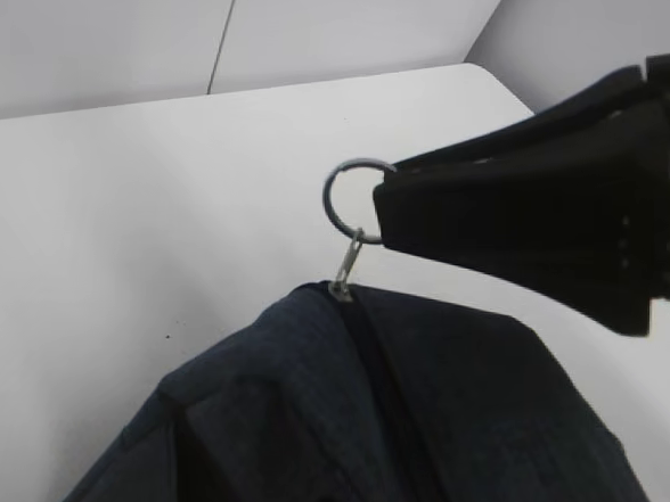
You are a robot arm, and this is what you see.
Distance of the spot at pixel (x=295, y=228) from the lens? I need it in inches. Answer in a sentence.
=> The estimated depth of the spot at pixel (x=295, y=228) from the camera is 16.6in.
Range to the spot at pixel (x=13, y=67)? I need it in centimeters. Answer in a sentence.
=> The z-distance from the camera to the spot at pixel (x=13, y=67) is 35.3cm.
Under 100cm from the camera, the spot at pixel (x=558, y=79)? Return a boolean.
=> true
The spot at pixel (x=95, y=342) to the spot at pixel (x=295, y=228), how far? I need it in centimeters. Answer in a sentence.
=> The 3D distance between the spot at pixel (x=95, y=342) and the spot at pixel (x=295, y=228) comes to 16.3cm.
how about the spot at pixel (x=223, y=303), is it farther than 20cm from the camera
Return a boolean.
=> true
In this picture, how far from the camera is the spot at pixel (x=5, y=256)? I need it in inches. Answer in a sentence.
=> Measured from the camera, the spot at pixel (x=5, y=256) is 12.7in away.
